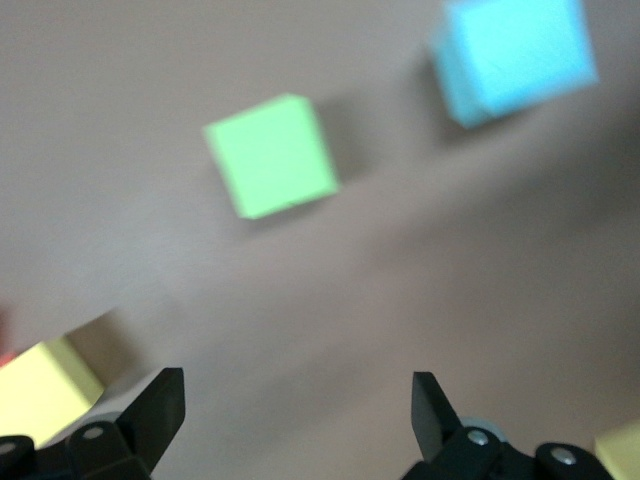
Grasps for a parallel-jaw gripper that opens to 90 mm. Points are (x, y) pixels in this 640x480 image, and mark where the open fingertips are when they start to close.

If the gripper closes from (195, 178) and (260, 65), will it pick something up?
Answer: No

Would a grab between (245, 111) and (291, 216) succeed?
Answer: Yes

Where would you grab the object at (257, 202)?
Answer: [[263, 221], [295, 93]]

